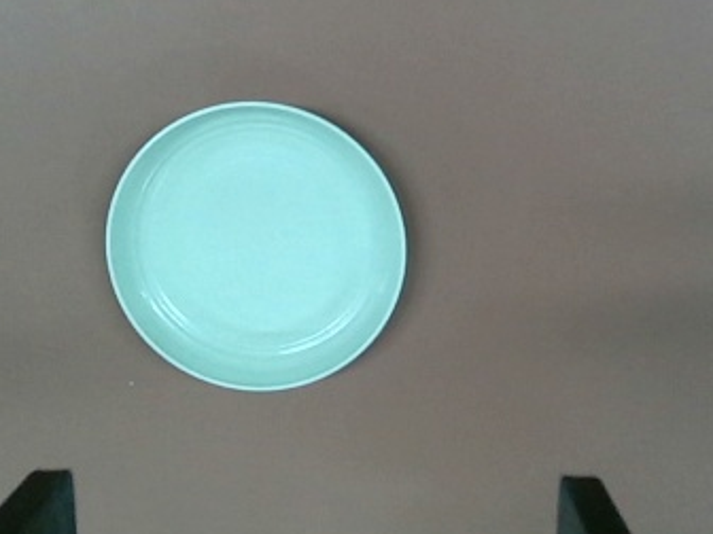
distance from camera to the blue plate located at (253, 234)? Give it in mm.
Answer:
562 mm.
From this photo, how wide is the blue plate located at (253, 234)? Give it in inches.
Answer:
7.8 in.
